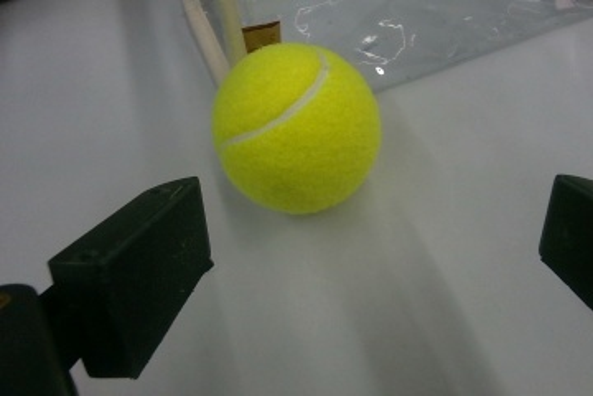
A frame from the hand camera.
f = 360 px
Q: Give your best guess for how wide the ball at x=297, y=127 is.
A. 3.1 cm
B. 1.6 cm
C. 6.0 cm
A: C.
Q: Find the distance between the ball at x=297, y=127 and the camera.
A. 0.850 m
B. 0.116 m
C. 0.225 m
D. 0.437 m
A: B.
